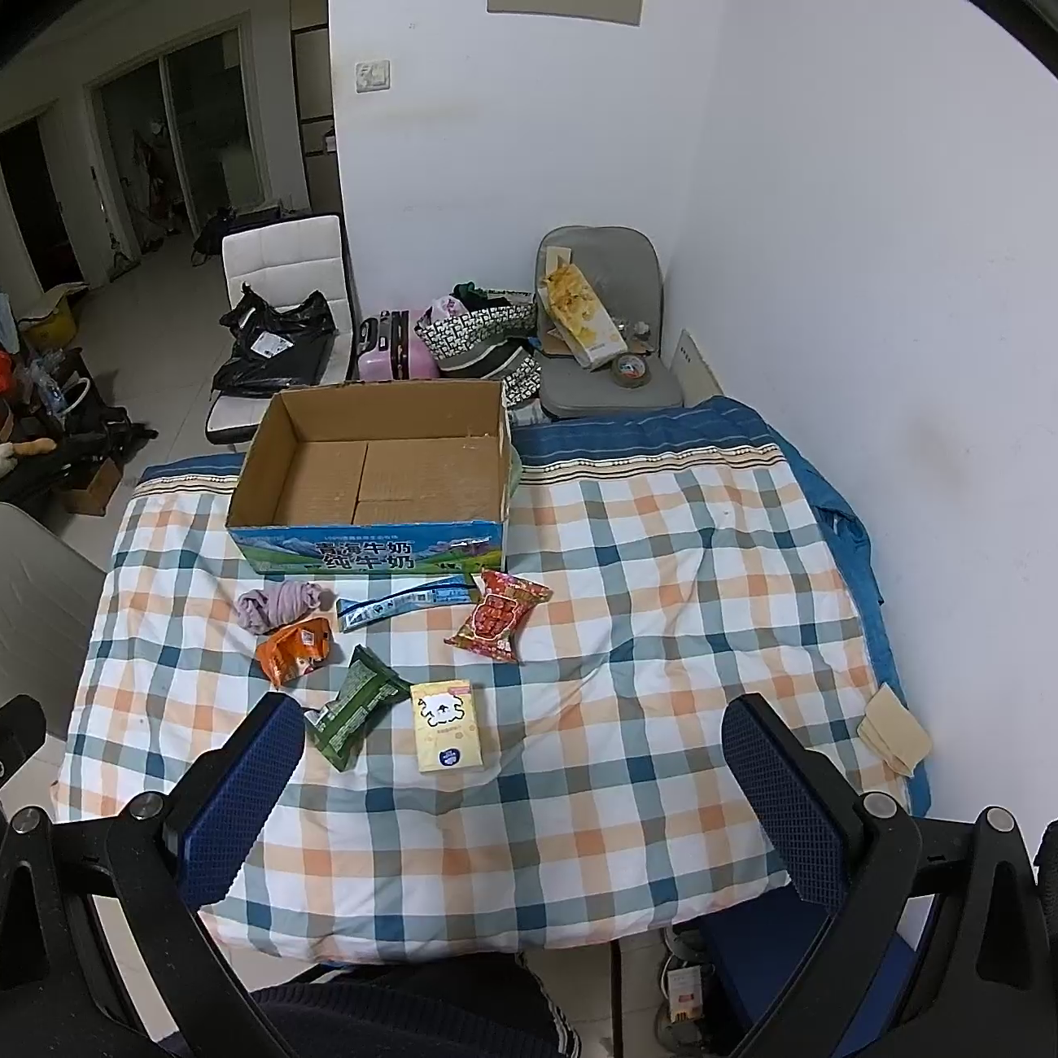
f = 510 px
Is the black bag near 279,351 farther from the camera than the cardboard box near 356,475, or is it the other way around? the black bag
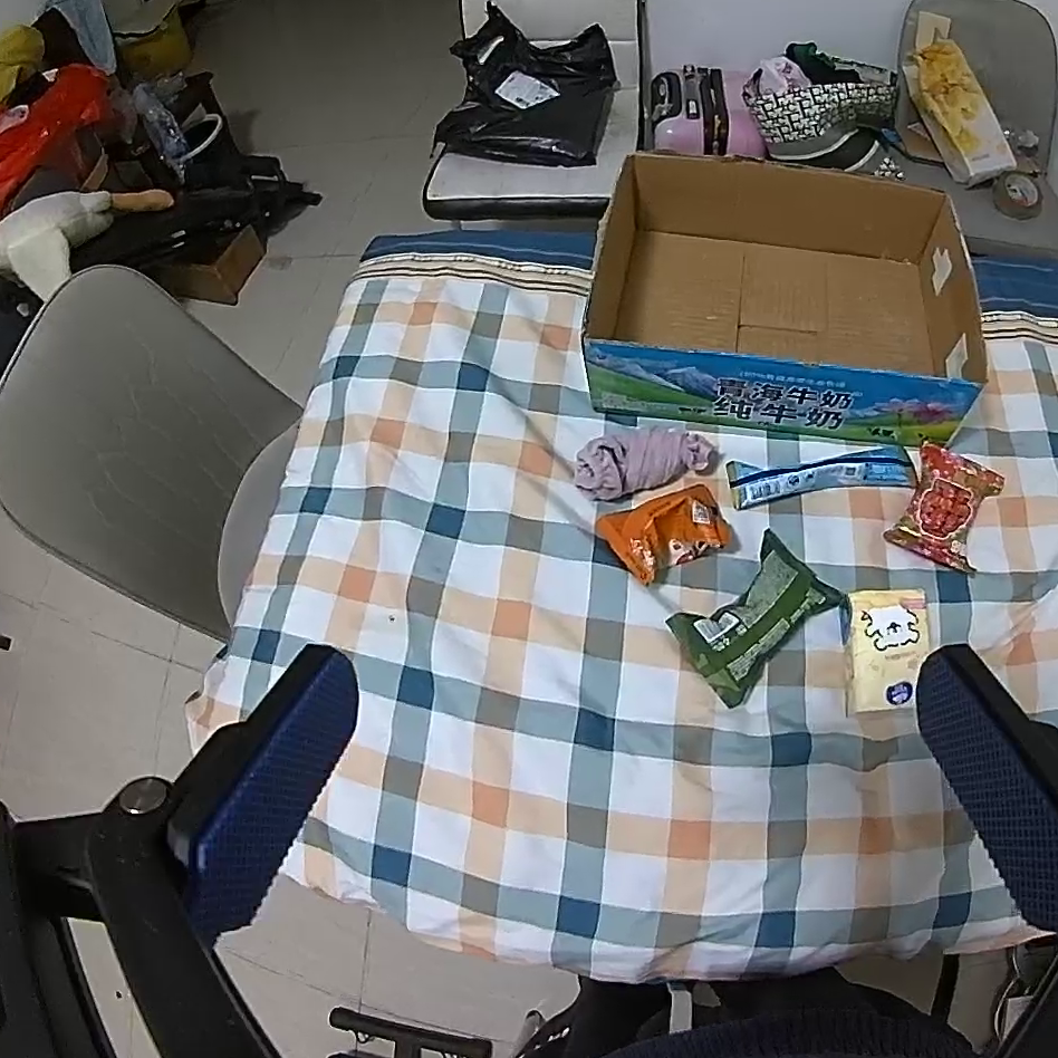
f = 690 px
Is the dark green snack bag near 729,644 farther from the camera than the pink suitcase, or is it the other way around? the pink suitcase
